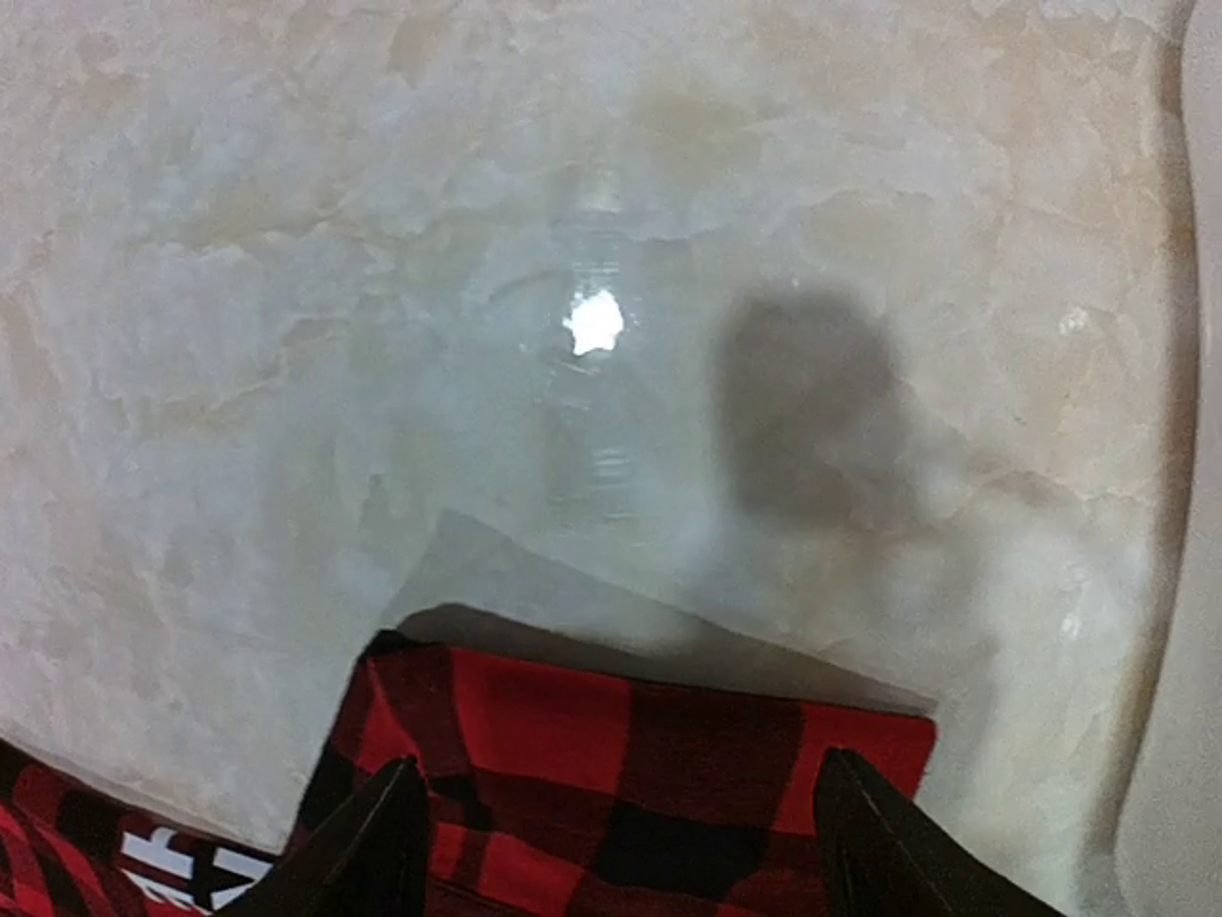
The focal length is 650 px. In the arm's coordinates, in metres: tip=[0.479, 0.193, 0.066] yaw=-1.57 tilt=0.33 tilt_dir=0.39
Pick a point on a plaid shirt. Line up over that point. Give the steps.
Plaid shirt: pixel (592, 793)
Where the gripper would land: (649, 651)
Offset right in the picture ~ -0.013 m
Offset up in the picture ~ -0.036 m
Picture right, in the arm's axes = (cos(yaw), sin(yaw)) = (cos(-1.57), sin(-1.57)) = (0.001, -1.000)
Picture up, in the arm's axes = (-sin(yaw), cos(yaw)) = (1.000, 0.001)
Move = offset right * picture right + offset up * picture up = -0.013 * (0.001, -1.000) + (-0.036) * (1.000, 0.001) = (-0.036, 0.013) m
Goal = tip + move = (0.479, 0.193) + (-0.036, 0.013) = (0.443, 0.206) m
Length of the move = sqrt((-0.036)**2 + 0.013**2) = 0.038 m
Already lined up (within 0.02 m)? 0.038 >= 0.02, so no
